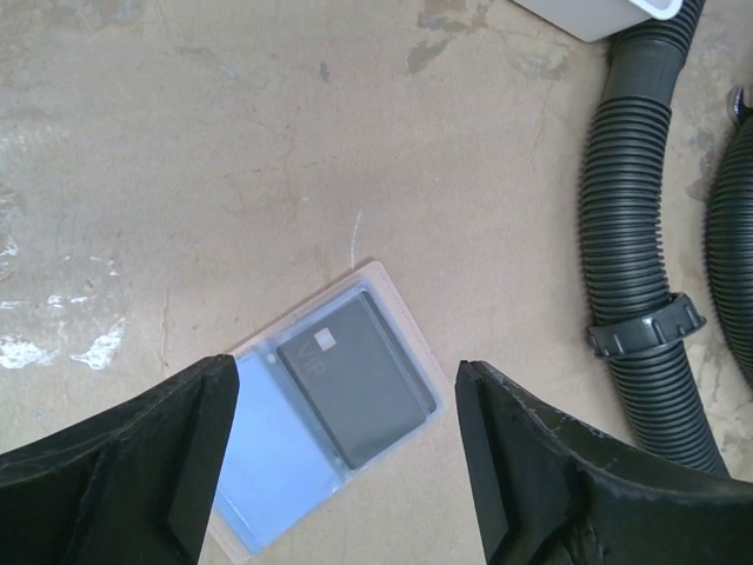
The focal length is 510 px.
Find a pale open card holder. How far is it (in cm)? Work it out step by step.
Pixel: (395, 321)
Edge pixels: (249, 337), (354, 477)
Apparent span = sqrt((354 - 249)**2 + (477 - 337)**2) = 175 px
True span ~ 10.5 cm
Distance from the camera = focal length * true span / apparent span = 510 * 10.5 / 175 = 30.6 cm
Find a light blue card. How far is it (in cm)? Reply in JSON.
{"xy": [271, 472], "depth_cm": 28.6}
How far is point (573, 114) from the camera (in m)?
0.348
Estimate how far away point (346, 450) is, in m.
0.298
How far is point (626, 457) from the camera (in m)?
0.078
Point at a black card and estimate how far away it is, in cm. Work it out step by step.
Pixel: (354, 377)
Edge pixels: (314, 409), (401, 355)
Apparent span = sqrt((401 - 314)**2 + (409 - 355)**2) = 102 px
True span ~ 5.9 cm
Distance from the camera = focal length * true span / apparent span = 510 * 5.9 / 102 = 29.5 cm
